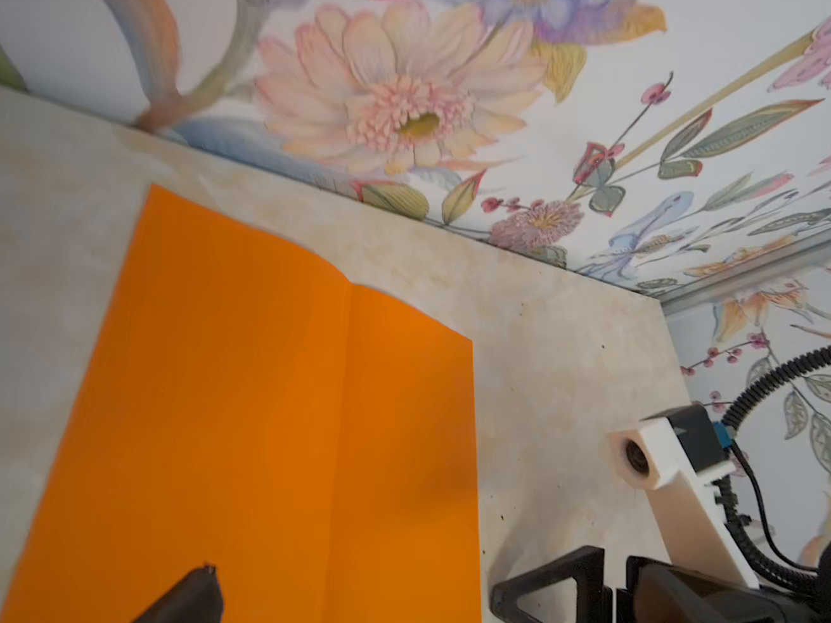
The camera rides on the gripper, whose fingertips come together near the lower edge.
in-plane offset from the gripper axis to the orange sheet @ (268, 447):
2.8 in to the left; 1.2 in down.
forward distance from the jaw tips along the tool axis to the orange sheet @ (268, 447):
3.4 in.
